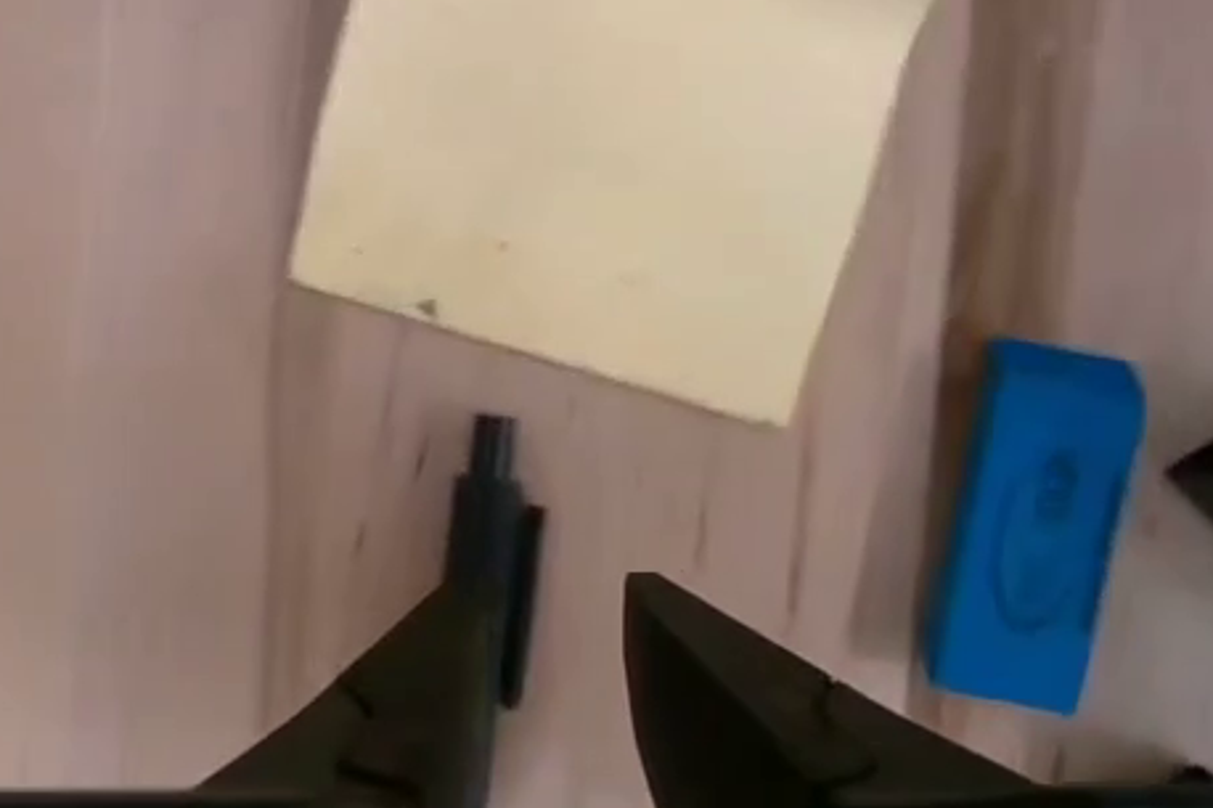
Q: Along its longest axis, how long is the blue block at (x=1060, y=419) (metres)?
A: 0.048
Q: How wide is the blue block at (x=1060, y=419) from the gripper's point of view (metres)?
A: 0.020
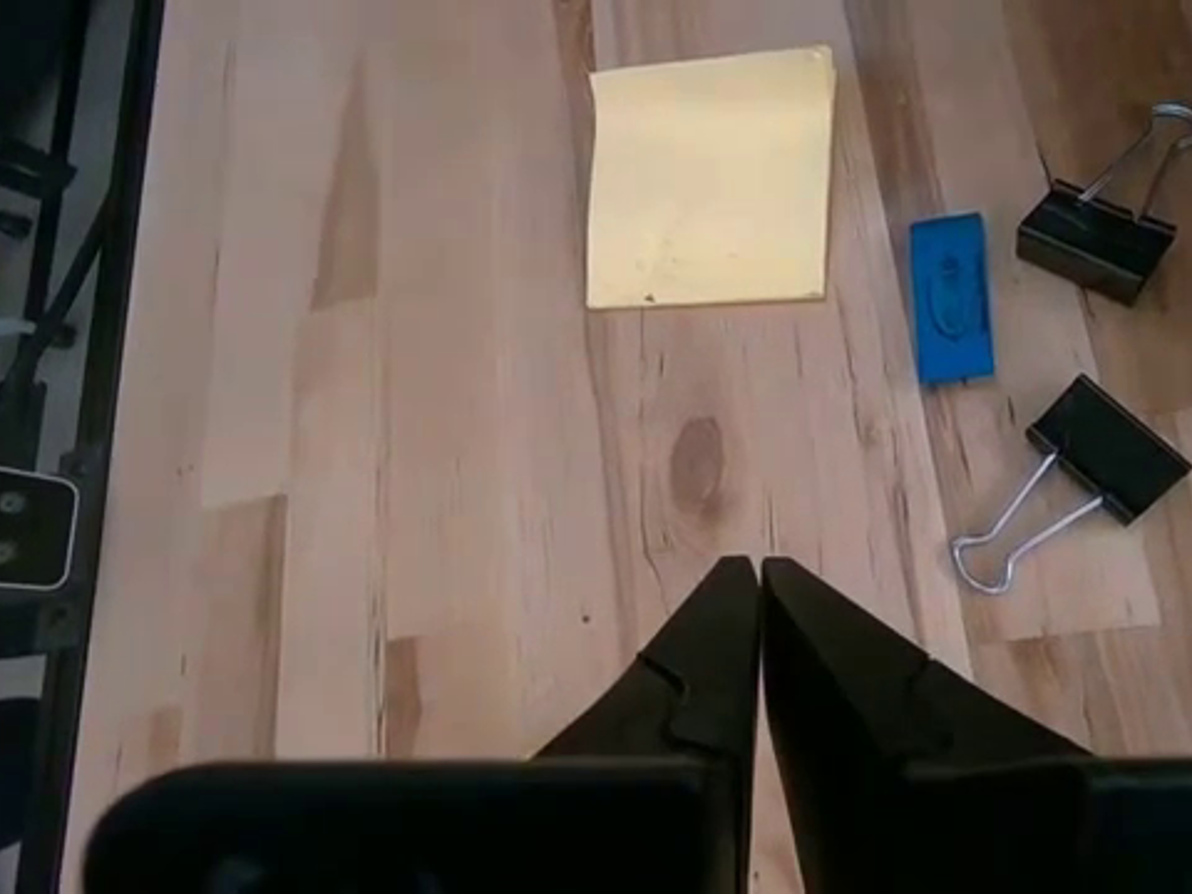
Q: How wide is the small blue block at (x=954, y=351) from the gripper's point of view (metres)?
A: 0.018
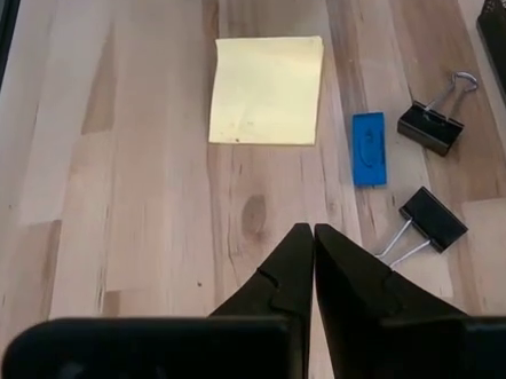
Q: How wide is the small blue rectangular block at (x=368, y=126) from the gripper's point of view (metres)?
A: 0.020
